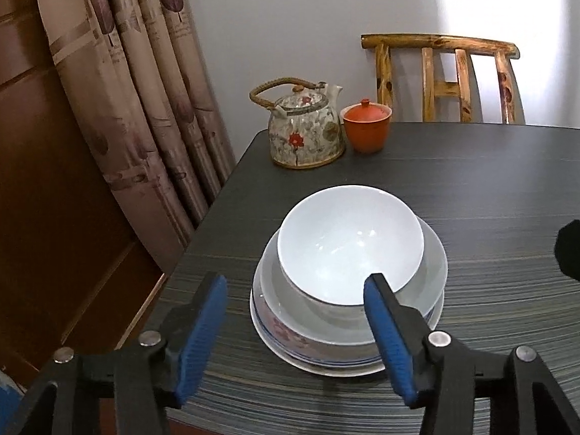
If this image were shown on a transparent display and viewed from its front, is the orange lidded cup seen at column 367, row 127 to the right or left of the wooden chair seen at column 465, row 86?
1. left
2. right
1. left
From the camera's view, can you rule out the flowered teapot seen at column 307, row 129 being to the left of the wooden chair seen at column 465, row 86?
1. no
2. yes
1. no
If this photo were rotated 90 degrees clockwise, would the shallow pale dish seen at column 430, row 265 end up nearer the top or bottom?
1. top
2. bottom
2. bottom
